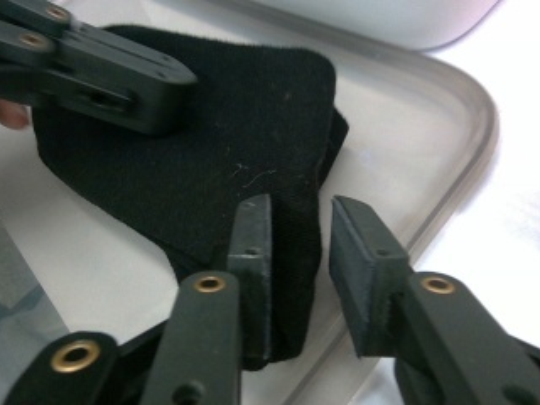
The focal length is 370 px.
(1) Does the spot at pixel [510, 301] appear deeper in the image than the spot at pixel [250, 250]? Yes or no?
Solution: yes
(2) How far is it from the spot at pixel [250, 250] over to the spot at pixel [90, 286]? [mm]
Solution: approx. 98 mm
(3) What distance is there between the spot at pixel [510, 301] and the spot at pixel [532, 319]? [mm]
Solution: approx. 7 mm
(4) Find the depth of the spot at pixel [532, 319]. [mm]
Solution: approx. 102 mm
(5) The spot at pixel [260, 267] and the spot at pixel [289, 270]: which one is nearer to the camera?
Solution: the spot at pixel [260, 267]
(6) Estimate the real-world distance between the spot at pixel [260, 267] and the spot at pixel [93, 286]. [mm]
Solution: approx. 99 mm
